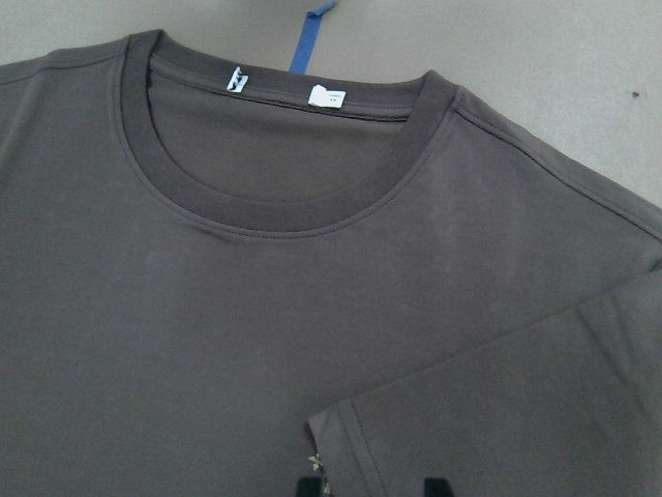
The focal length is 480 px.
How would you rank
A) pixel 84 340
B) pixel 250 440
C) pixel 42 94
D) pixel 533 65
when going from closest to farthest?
pixel 250 440
pixel 84 340
pixel 533 65
pixel 42 94

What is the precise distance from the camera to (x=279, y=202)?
257 millimetres

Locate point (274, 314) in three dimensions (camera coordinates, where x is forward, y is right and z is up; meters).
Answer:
(0.238, -0.029, -0.034)

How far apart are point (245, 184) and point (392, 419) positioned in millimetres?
142

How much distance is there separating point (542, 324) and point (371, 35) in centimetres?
18.7

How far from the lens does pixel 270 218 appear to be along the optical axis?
0.253 meters

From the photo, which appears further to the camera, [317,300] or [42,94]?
[42,94]

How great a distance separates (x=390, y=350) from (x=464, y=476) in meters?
0.062

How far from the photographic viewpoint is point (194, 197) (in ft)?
0.856

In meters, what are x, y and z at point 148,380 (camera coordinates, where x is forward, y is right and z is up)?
(0.234, -0.090, -0.065)

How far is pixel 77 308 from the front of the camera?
24.8 cm

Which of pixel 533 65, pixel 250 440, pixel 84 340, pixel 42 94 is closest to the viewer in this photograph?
pixel 250 440

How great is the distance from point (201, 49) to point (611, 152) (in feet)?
0.785

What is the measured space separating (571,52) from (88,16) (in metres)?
0.295

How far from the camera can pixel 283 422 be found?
0.731 feet

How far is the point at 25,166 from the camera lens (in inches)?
10.87

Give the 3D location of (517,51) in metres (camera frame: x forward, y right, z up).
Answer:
(0.270, 0.105, 0.111)

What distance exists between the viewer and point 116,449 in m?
0.225

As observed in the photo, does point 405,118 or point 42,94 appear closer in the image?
point 405,118

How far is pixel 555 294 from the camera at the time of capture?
0.227 m

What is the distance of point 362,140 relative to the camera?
26.3 cm

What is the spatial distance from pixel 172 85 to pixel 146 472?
21.0cm

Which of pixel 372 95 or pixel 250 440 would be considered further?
pixel 372 95
